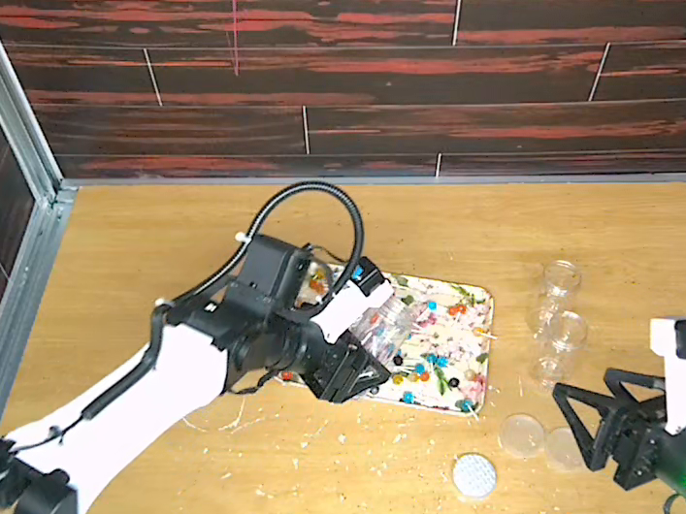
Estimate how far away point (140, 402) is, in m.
0.519
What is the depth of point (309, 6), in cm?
97.5
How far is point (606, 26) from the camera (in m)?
1.007
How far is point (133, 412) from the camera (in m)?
0.510
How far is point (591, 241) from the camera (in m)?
1.138
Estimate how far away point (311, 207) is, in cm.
68.6
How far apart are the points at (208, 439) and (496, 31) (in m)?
0.690
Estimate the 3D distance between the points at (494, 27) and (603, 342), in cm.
47.6
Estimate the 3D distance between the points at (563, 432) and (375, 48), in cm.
58.7
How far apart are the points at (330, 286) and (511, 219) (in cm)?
53.5
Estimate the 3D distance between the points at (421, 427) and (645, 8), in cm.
64.4
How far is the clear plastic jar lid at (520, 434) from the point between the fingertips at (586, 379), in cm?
29.4
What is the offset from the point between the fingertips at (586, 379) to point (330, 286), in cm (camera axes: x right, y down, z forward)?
-24.2, -8.4, 5.5
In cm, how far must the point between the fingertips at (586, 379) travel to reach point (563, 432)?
29.5
